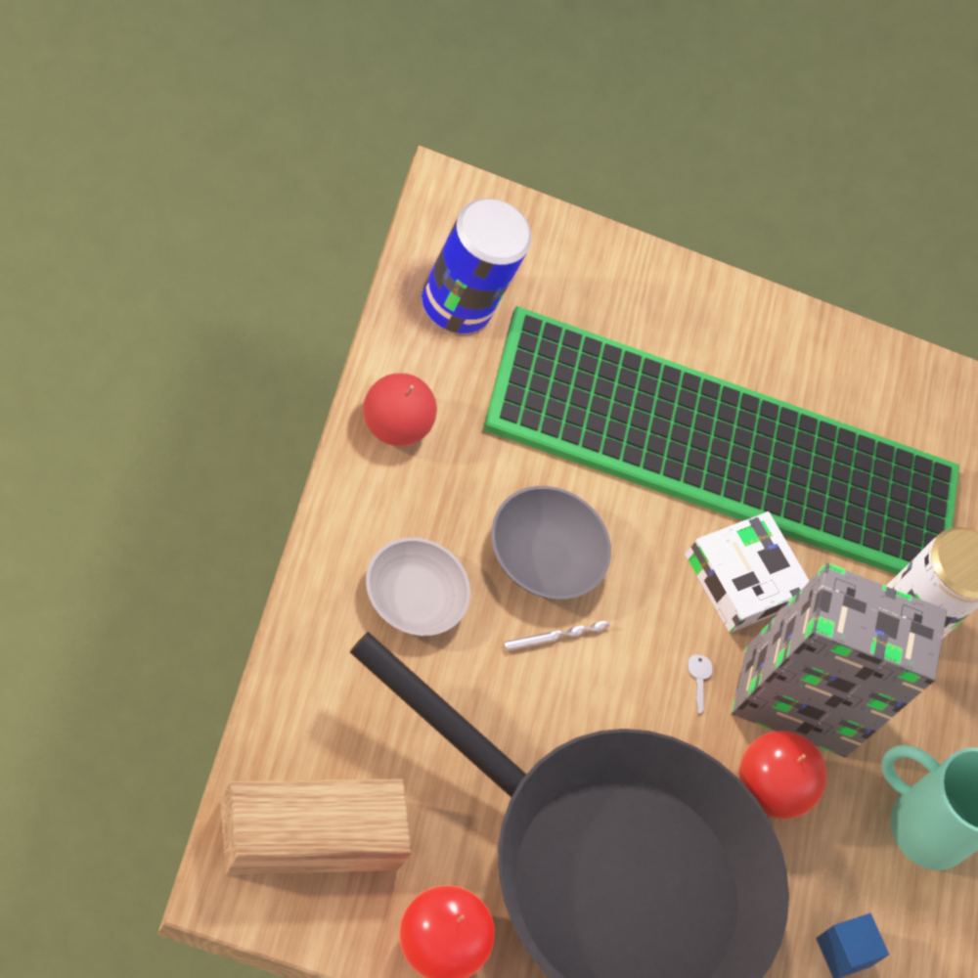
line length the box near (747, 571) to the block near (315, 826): 1.5 feet
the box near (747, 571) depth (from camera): 6.4 feet
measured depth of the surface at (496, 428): 6.5 feet
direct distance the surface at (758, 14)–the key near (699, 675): 5.1 feet
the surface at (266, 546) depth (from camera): 8.6 feet
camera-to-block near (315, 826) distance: 5.6 feet
